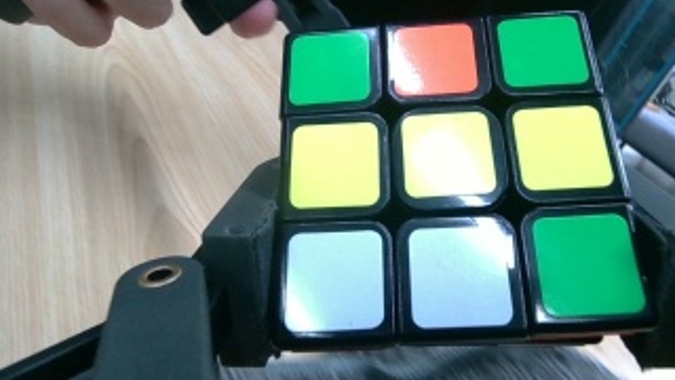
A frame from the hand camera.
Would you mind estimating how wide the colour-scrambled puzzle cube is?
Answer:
About 60 mm.
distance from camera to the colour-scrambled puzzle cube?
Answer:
About 78 mm.
